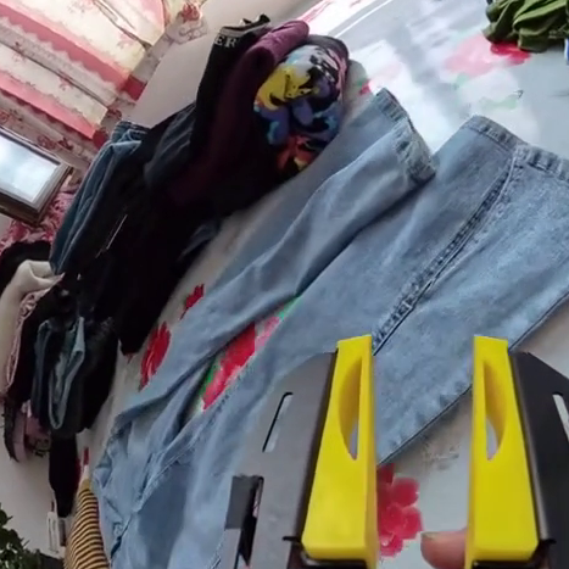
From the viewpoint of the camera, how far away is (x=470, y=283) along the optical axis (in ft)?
0.688

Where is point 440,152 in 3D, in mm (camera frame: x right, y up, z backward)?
(130, 123, -277)

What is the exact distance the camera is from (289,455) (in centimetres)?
7.6

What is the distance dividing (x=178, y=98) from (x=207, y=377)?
1501 mm

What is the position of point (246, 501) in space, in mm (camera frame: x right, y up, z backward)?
(-12, -48, -70)

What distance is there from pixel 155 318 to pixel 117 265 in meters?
0.132

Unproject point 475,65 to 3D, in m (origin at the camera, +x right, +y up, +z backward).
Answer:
(0.197, 0.271, -0.323)

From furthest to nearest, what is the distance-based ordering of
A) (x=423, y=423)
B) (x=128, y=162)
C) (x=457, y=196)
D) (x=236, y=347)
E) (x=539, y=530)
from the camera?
(x=128, y=162) > (x=236, y=347) > (x=457, y=196) > (x=423, y=423) > (x=539, y=530)

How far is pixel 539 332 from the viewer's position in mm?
165

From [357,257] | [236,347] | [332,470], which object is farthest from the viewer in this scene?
[236,347]

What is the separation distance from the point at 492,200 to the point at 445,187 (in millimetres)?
43

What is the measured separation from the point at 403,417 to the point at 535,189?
190mm

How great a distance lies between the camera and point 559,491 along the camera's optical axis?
0.148ft

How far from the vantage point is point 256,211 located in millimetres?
529

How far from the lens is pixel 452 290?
218 millimetres

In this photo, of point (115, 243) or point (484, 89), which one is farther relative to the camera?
point (115, 243)

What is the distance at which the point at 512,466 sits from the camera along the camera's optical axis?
55 mm

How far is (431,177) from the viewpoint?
10.64 inches

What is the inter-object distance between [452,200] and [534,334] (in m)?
0.128

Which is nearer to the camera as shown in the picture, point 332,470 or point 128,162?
point 332,470

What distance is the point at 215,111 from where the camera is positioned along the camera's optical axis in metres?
0.442

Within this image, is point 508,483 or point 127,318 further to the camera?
point 127,318

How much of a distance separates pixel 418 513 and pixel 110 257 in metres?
0.629
